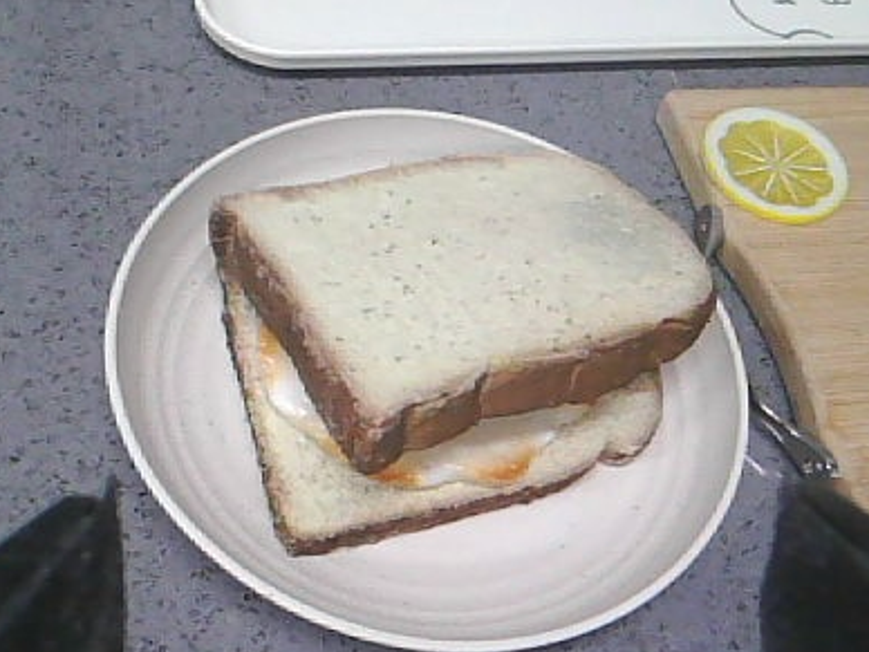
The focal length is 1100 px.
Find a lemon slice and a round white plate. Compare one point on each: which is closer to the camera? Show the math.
Lemon slice: at (776, 164), depth ≈ 43.0 cm
Round white plate: at (540, 572), depth ≈ 32.0 cm
Compare the depths: 32.0 < 43.0
Answer: round white plate
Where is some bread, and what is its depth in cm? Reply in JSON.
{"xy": [442, 296], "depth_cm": 31.1}
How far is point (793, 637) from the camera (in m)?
0.099
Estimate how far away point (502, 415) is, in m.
0.311
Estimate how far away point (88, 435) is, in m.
0.325
